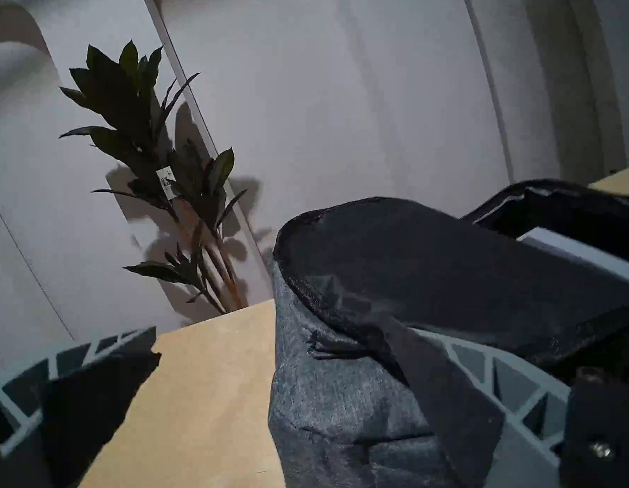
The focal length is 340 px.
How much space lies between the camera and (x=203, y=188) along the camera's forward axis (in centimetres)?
143.7

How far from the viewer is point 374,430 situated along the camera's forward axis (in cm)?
16.2

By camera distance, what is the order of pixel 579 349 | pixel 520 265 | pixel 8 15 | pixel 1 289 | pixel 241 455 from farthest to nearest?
pixel 1 289
pixel 8 15
pixel 241 455
pixel 520 265
pixel 579 349

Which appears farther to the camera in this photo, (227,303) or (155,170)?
(227,303)

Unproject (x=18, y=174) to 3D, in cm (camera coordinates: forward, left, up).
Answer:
(150.8, 155.0, 36.4)

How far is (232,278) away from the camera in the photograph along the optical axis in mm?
1587

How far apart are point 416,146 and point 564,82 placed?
1012 mm

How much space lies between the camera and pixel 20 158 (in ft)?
4.87

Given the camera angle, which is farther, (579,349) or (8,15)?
(8,15)

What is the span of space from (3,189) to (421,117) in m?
2.17

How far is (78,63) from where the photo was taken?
4.092 feet

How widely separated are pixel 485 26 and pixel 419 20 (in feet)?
1.56

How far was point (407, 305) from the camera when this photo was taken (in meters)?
0.18

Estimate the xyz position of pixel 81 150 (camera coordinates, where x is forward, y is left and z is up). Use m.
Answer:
(1.519, 1.153, 0.467)

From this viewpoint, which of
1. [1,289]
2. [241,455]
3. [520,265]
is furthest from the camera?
[1,289]

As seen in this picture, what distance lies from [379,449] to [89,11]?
1.77 metres

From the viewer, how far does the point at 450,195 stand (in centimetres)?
165.8

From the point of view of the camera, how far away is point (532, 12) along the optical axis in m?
1.58

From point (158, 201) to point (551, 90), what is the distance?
207.1 centimetres

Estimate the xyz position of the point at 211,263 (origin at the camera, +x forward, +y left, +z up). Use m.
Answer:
(1.599, 0.489, -0.093)

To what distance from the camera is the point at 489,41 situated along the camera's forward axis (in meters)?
1.61

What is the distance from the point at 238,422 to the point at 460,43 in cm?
167.9
